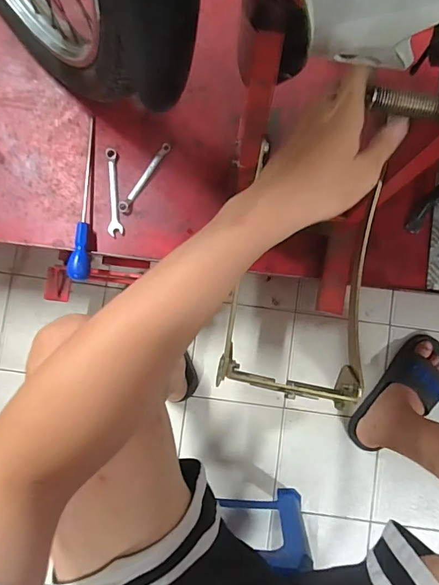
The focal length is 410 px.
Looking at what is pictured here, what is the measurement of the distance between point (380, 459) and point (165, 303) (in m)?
0.747

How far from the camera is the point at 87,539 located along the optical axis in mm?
333

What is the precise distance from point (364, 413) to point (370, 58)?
2.010 feet

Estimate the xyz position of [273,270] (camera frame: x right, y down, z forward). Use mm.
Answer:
(96, -38, 731)

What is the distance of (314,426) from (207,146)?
57.8 centimetres

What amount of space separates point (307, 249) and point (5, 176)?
523mm

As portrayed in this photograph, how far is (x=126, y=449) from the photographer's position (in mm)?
325

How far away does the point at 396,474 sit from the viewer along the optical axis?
818mm

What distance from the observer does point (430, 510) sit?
79.8 cm

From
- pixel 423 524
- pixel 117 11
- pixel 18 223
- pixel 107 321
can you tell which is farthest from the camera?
pixel 423 524

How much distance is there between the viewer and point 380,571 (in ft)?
1.521

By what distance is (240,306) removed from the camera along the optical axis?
847 millimetres

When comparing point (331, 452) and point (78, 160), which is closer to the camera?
point (78, 160)

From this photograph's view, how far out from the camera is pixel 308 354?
833 millimetres

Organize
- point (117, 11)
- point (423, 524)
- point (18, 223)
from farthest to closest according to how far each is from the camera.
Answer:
point (423, 524) → point (18, 223) → point (117, 11)

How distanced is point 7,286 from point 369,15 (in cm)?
77.3

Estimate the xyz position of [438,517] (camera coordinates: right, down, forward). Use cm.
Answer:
(43.0, 44.3, 79.0)

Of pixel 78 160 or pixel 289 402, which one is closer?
pixel 78 160

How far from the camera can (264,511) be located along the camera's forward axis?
2.640ft

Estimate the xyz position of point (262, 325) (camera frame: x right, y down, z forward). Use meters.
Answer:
(0.089, 0.071, 0.849)

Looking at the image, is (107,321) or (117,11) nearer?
(107,321)

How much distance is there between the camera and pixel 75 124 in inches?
27.29

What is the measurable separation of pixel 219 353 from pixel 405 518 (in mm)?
498
